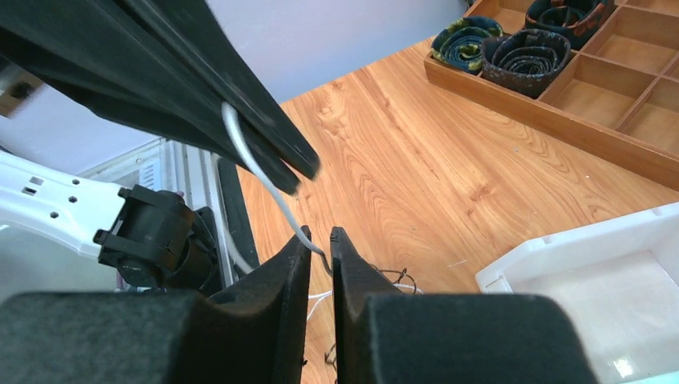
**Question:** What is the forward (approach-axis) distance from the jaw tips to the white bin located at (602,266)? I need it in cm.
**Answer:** About 8 cm

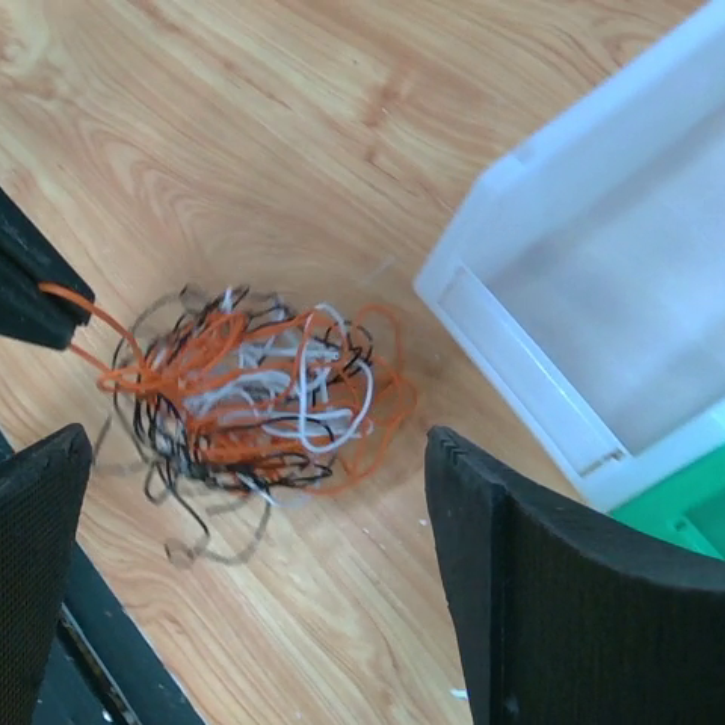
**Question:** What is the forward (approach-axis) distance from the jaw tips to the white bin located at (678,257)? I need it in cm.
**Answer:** About 13 cm

